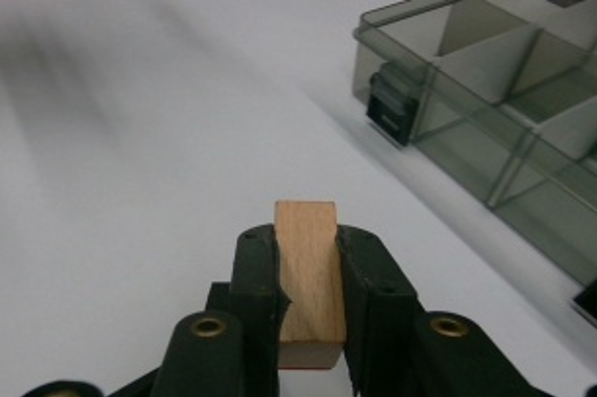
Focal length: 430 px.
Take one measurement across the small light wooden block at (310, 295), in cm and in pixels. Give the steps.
Physical size ≈ 3.4 cm
Opposite edges: (308, 201), (312, 367)
Size in the image = √((312 − 308)² + (367 − 201)²) = 166 px
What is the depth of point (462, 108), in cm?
16.2
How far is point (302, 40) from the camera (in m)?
0.262
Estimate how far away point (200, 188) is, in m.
0.187
